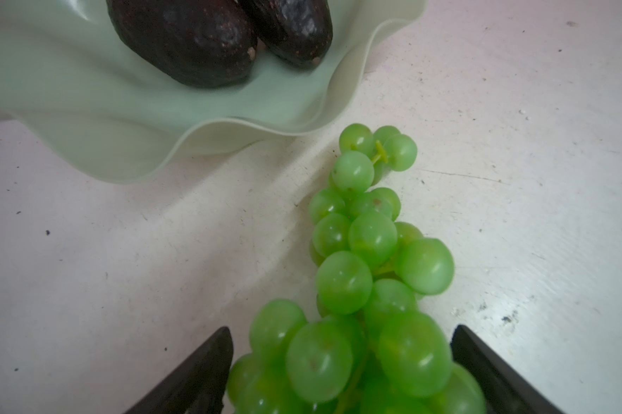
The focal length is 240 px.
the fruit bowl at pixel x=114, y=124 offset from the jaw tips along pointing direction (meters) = 0.053
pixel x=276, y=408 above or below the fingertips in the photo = below
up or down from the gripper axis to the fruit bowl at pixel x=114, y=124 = up
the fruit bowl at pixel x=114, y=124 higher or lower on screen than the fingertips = higher
